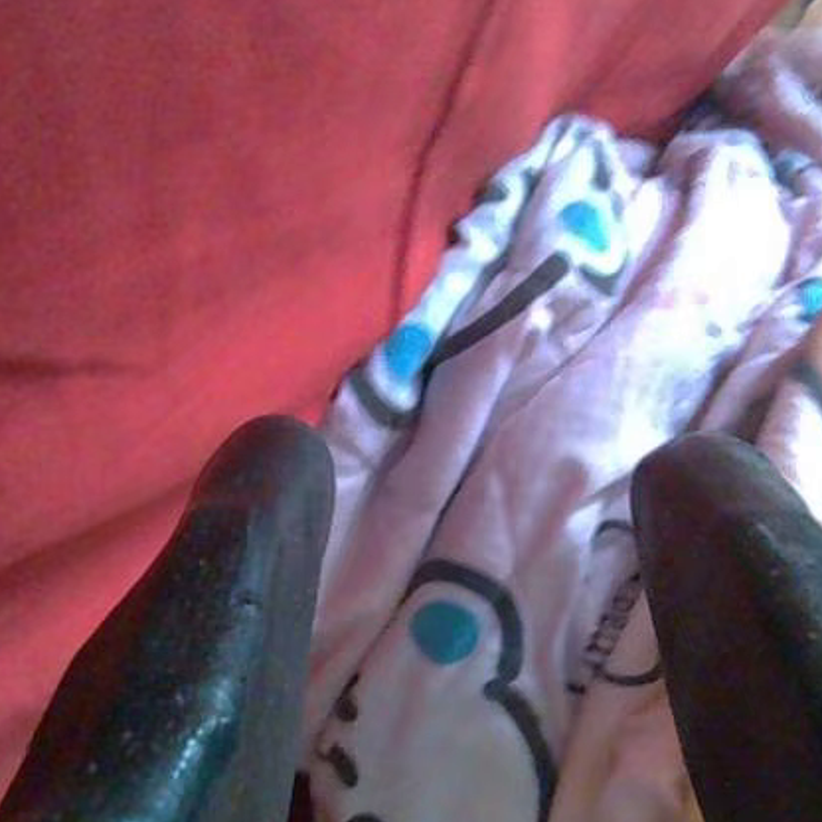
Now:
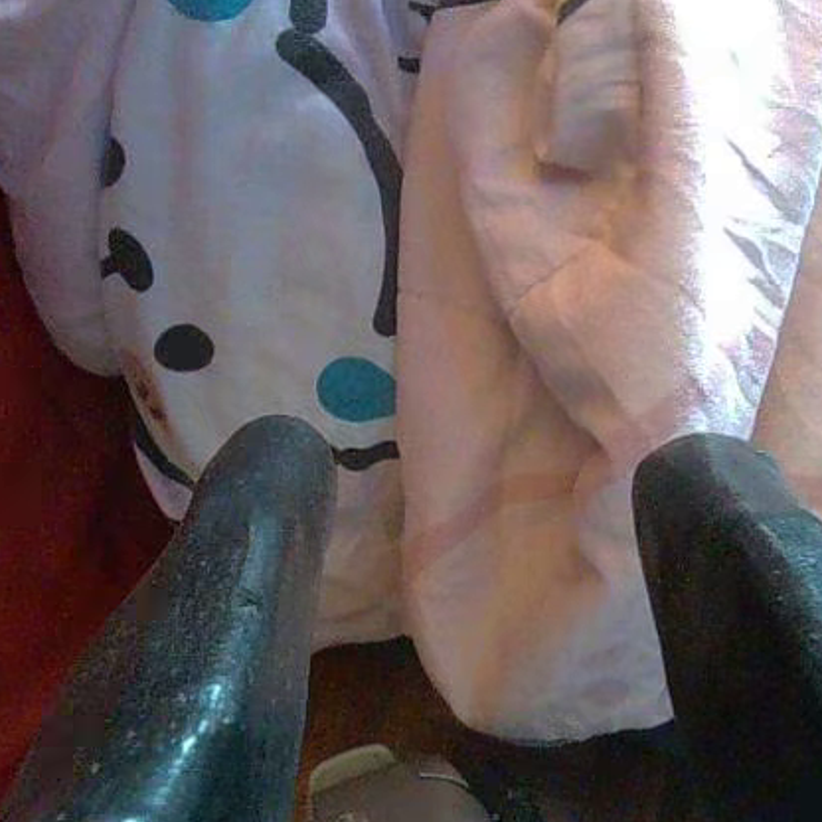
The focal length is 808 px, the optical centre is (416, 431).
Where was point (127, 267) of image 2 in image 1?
[340, 770]
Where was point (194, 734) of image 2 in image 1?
on the gripper
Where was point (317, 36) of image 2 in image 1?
[512, 682]
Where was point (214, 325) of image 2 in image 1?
out of view
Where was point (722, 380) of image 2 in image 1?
out of view
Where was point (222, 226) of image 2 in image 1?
[417, 776]
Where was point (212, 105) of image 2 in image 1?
[428, 708]
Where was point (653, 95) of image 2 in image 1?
out of view
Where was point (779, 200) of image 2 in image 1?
out of view
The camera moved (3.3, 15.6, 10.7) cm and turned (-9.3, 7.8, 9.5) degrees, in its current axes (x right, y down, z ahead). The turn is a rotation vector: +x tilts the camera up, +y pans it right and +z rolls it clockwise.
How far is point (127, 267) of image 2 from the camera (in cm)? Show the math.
In image 1: (340, 770)
Lens distortion: small
With the camera's turn undone = (340, 770) rotated by (9.3, -7.8, -9.5) degrees = (279, 645)
Shift in y = 645 − 267 = 378 px
Pixels from centre = 645 − 431 = 214 px
Depth = (focal length × move down − pixels from centre × move ahead) / shift = (808 × 15.6 − 214 × 10.7) / 378 = (12604.8 − 2289.8) / 378 = 10315 / 378 = 27.3 cm
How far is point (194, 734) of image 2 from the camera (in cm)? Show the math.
In image 1: it moves with the camera, so can't triangulate
Depth by eye ≈ 5.5 cm
